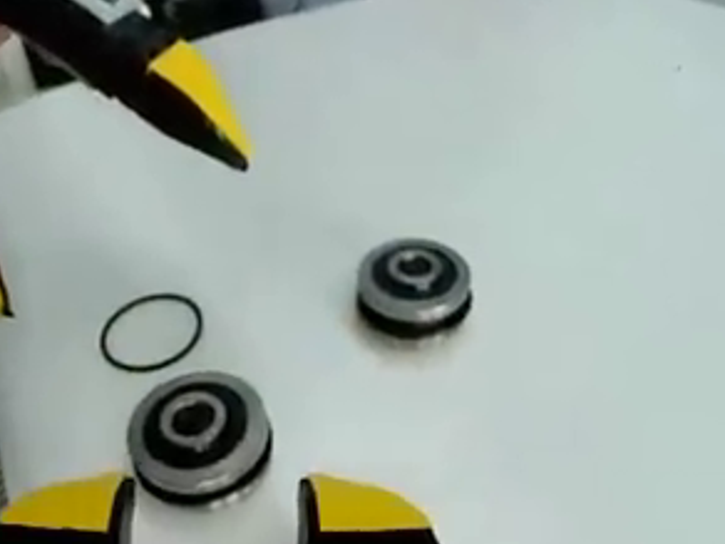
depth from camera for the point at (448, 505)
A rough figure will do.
Estimated at 14 centimeters.
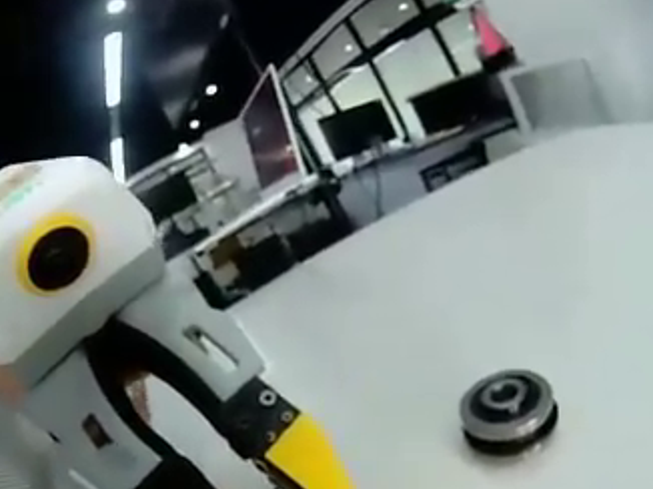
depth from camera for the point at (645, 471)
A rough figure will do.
Estimated at 11 centimeters.
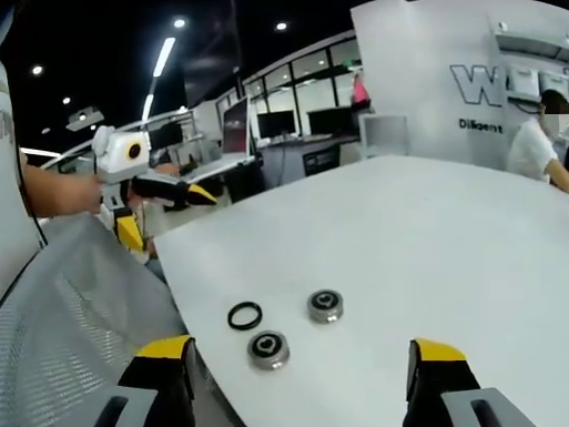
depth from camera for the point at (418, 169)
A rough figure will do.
Estimated at 82 centimeters.
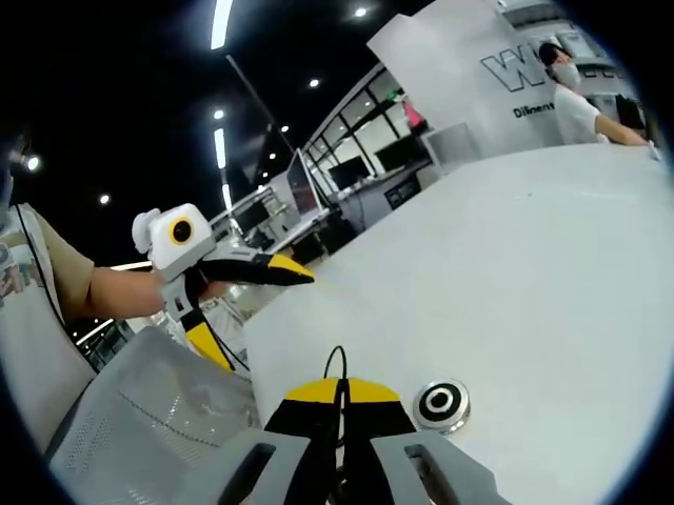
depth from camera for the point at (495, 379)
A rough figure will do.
Estimated at 13 centimeters.
